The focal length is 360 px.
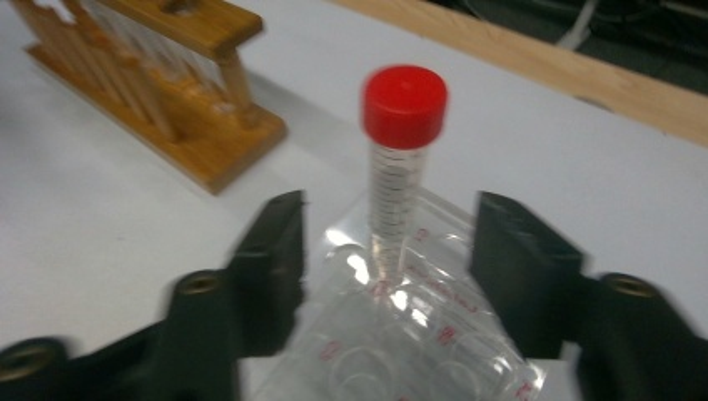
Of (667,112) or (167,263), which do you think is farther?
(667,112)

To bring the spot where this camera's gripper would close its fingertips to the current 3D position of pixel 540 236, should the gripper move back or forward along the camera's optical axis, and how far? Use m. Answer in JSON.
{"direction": "back", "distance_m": 0.034}

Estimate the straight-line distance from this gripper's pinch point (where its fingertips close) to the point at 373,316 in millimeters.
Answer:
79

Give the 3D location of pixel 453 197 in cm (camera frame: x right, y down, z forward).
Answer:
(6.1, -0.2, 22.1)

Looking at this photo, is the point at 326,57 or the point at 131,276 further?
the point at 326,57

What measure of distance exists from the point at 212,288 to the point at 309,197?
15.8 centimetres

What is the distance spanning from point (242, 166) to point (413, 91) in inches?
6.65

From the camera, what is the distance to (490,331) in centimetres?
17.0

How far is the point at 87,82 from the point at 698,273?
409 millimetres

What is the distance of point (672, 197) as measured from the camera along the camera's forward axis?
21.7 centimetres

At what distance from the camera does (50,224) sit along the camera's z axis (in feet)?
0.70

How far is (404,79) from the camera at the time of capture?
8.6 centimetres

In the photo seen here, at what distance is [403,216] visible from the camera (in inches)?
4.55

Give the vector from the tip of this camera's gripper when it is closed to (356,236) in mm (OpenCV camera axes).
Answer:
(-7, 12, 94)

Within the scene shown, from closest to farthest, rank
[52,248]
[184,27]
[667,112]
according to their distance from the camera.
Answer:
[184,27] < [52,248] < [667,112]

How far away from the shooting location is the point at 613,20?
1.42m

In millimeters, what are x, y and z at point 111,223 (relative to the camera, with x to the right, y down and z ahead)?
(-144, 13, 215)

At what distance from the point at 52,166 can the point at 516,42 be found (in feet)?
1.33

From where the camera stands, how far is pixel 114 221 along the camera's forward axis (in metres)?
0.22

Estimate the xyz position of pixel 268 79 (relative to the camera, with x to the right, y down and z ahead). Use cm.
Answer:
(-6.9, -10.0, 29.6)

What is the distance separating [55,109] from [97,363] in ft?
1.00

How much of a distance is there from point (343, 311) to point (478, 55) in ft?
0.92

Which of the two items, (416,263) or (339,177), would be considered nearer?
(416,263)

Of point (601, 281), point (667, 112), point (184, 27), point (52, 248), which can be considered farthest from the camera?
point (667, 112)

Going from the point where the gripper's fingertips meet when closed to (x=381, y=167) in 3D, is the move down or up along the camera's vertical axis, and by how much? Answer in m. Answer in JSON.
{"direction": "up", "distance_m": 0.017}

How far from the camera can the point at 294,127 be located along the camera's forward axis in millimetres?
261

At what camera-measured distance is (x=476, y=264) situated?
99 mm
